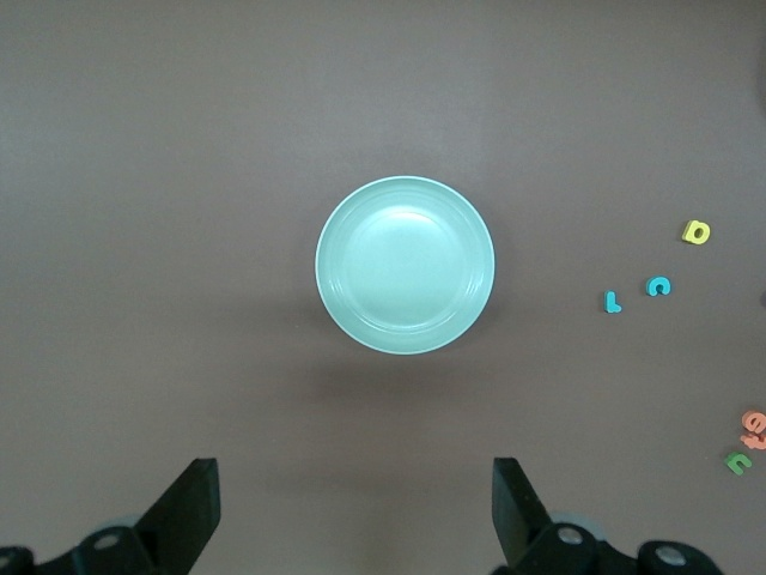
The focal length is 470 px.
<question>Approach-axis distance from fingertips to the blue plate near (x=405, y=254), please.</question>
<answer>37.3 centimetres</answer>
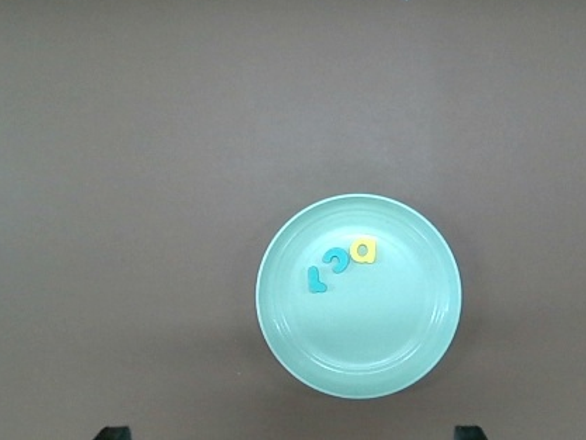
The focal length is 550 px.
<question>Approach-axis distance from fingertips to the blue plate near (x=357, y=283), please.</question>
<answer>37.8 centimetres</answer>
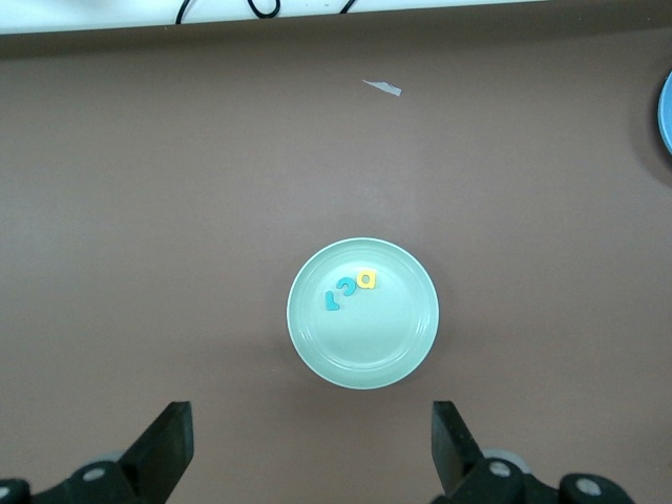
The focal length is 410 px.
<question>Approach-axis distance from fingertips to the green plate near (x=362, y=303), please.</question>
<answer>38.3 centimetres</answer>
